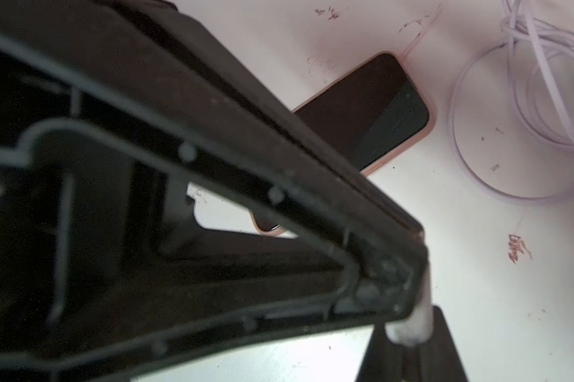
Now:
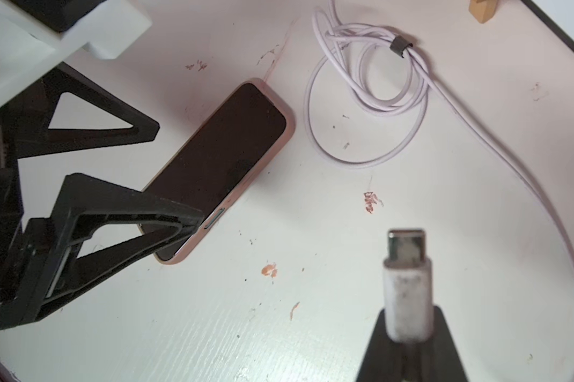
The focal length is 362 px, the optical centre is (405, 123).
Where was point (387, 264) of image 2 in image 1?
moved
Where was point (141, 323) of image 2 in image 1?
hidden
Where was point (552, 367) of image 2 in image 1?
out of view
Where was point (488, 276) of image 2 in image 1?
out of view
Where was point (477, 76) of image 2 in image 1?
out of view
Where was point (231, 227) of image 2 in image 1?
hidden
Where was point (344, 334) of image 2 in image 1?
out of view
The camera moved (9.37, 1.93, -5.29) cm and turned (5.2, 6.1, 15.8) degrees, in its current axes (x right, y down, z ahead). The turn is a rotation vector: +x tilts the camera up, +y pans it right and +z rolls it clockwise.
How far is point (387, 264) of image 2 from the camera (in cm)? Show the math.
Match in image 1: it moved, so can't triangulate
Estimated depth ≈ 7.6 cm
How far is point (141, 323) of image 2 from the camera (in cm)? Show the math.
Match in image 1: hidden, so can't triangulate
Estimated depth ≈ 28.7 cm
